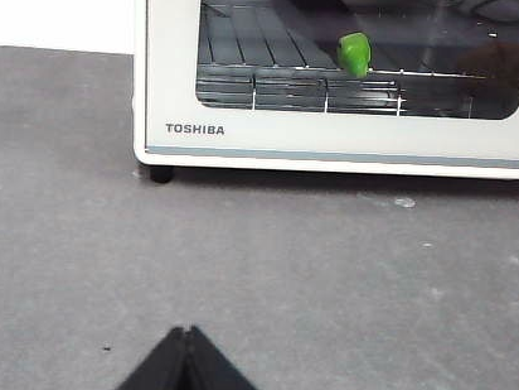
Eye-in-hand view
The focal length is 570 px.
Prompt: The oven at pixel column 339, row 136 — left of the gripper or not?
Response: Nope

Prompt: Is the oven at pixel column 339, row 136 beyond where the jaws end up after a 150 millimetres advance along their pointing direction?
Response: Yep

